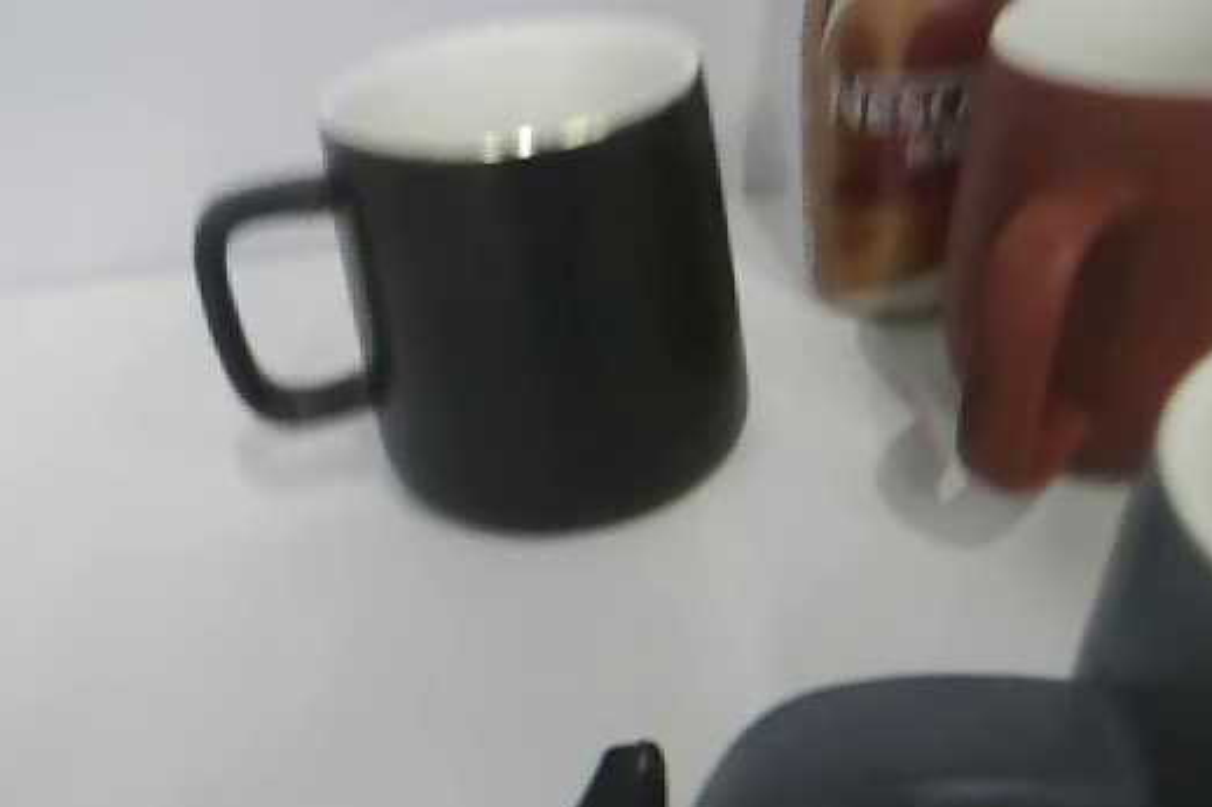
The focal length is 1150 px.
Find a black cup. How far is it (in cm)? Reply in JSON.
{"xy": [522, 192], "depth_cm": 21.3}
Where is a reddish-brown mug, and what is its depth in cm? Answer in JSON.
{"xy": [1178, 162], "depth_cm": 20.9}
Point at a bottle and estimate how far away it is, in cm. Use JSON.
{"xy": [887, 64], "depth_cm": 28.3}
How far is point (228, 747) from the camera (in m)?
0.21
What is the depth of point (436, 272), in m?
0.22
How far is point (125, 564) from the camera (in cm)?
26.1
